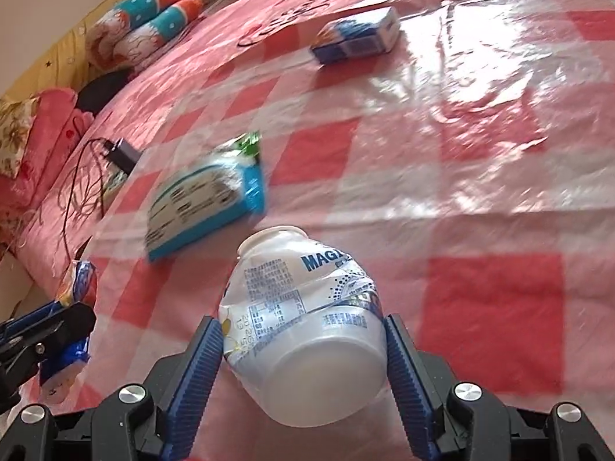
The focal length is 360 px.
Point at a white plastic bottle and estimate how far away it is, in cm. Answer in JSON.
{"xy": [303, 332], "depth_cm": 9.9}
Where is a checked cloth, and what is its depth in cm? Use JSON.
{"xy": [564, 210], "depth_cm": 12.1}
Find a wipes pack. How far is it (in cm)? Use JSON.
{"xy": [204, 204], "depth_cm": 22.1}
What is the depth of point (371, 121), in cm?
22.1
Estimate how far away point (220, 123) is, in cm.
34.8
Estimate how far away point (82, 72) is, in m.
1.79
